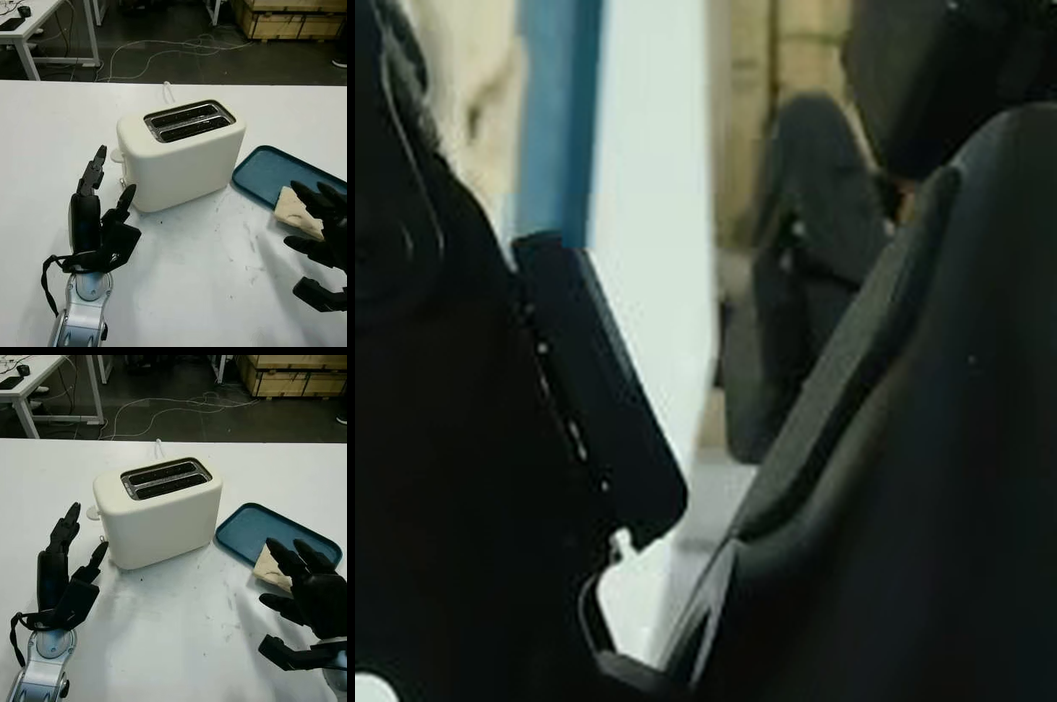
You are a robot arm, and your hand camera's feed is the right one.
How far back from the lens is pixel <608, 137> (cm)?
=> That's 42.6 centimetres.
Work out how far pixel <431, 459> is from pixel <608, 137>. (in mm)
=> Roughly 365 millimetres in a straight line.
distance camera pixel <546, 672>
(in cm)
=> Roughly 7.3 centimetres from the viewpoint.
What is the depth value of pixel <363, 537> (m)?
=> 0.073 metres or so.
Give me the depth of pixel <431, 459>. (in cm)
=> It's 7.5 centimetres away.
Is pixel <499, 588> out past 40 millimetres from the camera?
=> Yep
